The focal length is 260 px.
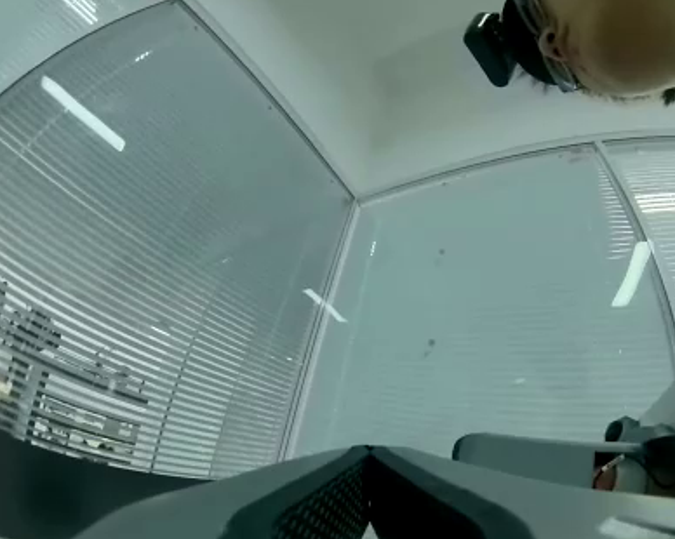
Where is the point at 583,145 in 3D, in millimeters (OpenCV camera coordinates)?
(918, -539, 744)

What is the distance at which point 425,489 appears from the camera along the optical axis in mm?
56

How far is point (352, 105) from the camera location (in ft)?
4.776

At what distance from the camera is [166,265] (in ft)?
2.008

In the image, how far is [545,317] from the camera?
1.839 feet

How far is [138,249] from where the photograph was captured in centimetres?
56.5

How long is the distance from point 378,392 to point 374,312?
284 millimetres

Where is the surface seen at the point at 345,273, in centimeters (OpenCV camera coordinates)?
(3.2, 1.7, 110.5)

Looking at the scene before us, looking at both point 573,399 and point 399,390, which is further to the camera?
point 399,390

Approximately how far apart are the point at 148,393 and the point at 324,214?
2.863ft

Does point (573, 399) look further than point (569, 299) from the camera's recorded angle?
No

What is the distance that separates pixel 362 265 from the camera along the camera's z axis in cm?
107.2

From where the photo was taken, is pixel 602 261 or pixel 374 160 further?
pixel 374 160

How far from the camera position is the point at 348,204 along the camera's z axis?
4.139 ft

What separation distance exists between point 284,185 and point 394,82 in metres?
1.653

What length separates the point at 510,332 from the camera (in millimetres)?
596

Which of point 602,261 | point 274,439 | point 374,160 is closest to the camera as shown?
point 602,261

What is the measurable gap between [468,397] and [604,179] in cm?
88.4

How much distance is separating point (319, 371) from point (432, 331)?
1.430 feet

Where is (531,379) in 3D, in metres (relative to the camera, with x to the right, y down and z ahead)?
(0.475, 0.259, 0.500)

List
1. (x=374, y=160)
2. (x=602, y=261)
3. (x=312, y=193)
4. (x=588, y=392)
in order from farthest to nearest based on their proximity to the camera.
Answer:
(x=374, y=160) > (x=312, y=193) > (x=602, y=261) > (x=588, y=392)

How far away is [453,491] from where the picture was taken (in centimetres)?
5.3

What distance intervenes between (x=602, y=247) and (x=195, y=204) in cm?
115.3
